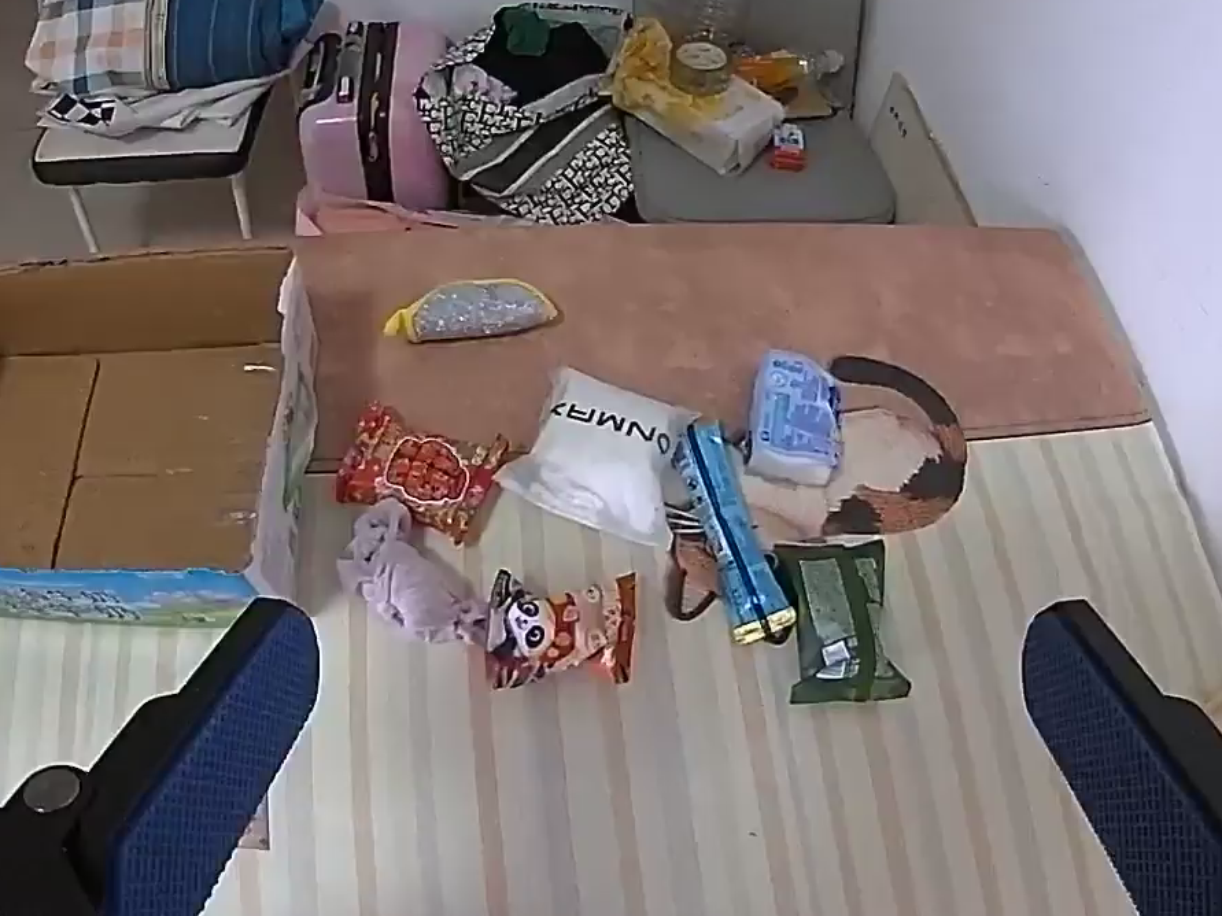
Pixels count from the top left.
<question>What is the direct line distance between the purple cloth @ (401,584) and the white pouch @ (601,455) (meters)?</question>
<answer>The distance is about 0.161 m.</answer>
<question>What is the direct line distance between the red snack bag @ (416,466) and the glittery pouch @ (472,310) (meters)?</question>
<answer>The distance is about 0.142 m.</answer>
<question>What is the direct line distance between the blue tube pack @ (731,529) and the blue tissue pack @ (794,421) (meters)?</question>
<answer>The distance is about 0.101 m.</answer>
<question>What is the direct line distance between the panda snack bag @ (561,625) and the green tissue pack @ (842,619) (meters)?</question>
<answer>The distance is about 0.186 m.</answer>
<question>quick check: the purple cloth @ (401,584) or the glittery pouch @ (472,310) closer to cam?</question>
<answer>I'd say the purple cloth.</answer>
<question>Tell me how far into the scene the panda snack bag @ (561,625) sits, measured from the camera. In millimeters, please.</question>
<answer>Estimated at 509 mm.</answer>
